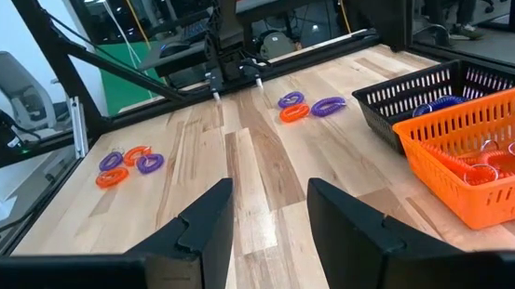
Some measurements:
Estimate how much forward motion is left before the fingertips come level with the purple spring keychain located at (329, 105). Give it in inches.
16.0 in
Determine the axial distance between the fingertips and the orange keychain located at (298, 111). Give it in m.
0.411 m
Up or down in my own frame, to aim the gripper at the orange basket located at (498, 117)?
down
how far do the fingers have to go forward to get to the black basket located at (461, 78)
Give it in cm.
30.5 cm
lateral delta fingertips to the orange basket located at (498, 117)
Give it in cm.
right 24.5 cm
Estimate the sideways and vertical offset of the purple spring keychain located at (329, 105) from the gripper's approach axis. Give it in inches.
right 5.1 in; down 2.8 in
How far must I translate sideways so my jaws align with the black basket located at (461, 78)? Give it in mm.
right 273 mm
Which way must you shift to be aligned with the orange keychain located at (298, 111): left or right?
right
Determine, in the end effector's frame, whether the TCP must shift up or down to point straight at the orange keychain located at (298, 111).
down
